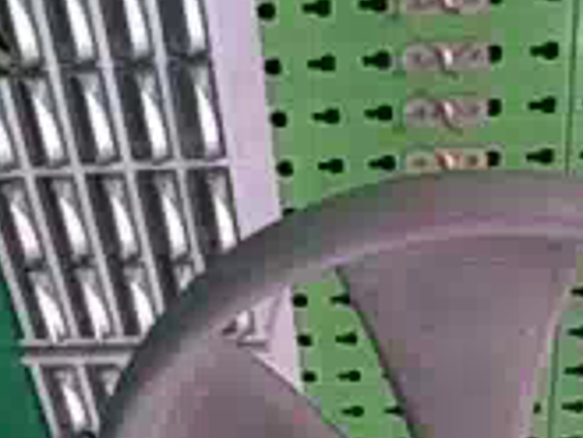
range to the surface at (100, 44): 0.557 m
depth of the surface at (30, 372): 0.700 m
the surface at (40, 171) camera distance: 0.614 m
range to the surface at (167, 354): 0.255 m
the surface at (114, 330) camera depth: 0.670 m
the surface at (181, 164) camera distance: 0.593 m
